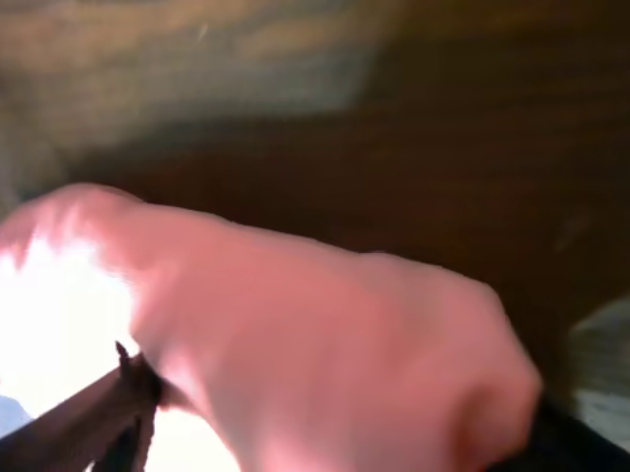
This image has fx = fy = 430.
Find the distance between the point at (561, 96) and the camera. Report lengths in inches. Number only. 2.4
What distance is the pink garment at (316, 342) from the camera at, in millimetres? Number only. 70
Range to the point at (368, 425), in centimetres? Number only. 6.3
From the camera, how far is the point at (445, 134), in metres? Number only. 0.072
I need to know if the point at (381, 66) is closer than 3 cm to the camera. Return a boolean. false
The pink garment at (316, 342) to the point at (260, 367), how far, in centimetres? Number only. 1.1
